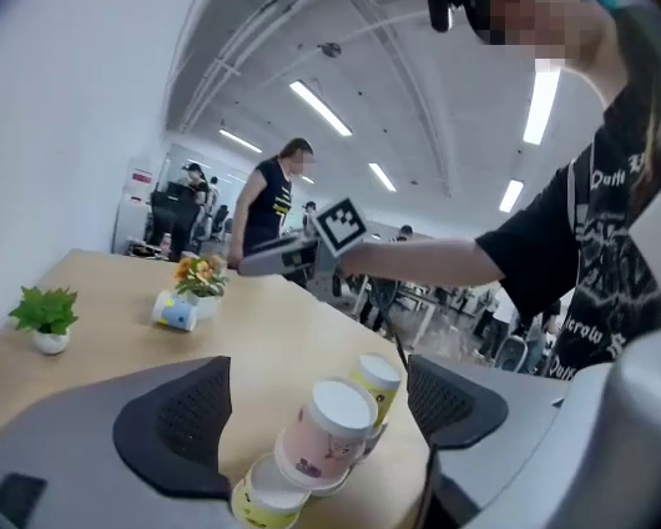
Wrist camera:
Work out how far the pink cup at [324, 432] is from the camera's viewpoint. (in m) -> Around 0.10m
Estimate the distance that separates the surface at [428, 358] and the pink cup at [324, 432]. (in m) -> Around 0.09m
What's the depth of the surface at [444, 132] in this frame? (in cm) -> Around 263cm
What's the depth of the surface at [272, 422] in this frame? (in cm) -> Around 23cm
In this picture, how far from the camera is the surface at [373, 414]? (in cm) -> Around 12cm
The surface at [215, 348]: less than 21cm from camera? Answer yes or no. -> No
